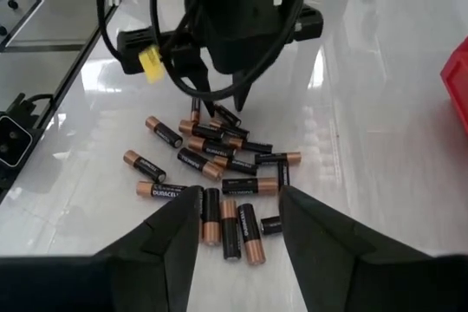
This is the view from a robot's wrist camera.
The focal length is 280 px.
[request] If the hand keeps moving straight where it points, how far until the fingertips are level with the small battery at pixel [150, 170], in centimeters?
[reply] 15.2 cm or so.
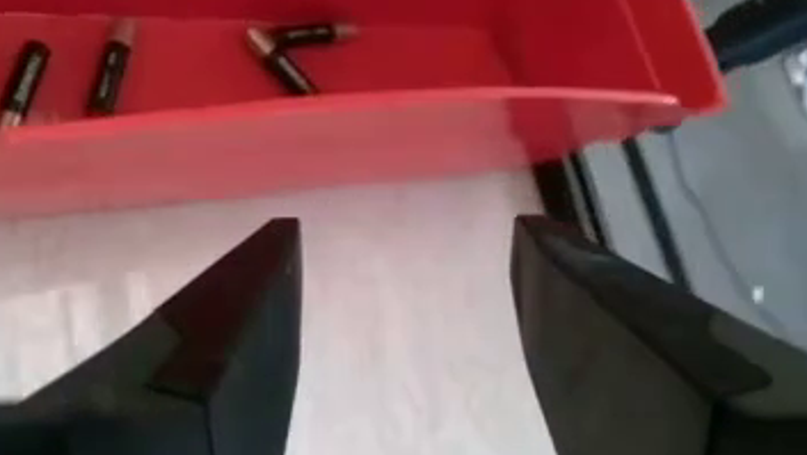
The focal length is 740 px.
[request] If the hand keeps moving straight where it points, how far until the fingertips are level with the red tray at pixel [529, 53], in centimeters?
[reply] 27.2 cm or so.
